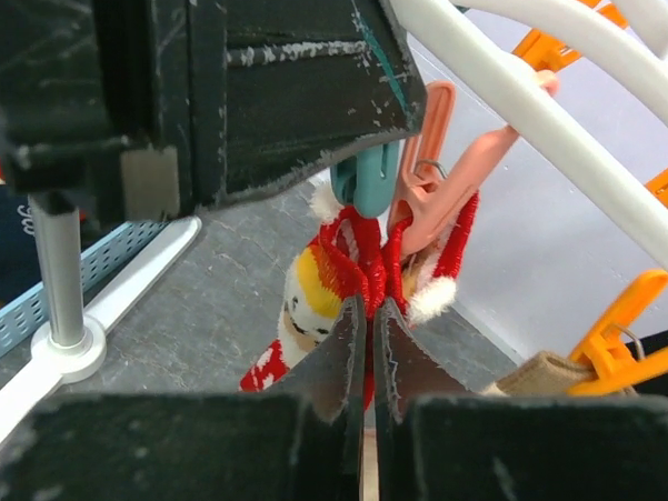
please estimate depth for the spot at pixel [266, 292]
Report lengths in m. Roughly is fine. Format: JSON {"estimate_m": 0.57}
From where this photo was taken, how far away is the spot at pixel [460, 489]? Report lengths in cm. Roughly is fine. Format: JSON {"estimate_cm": 3}
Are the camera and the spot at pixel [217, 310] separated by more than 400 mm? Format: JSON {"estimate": true}
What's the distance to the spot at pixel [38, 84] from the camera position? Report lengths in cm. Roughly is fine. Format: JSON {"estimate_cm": 5}
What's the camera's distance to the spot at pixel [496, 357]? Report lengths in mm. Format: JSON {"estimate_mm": 629}
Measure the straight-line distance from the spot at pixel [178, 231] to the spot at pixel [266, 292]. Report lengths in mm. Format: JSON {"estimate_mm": 118}
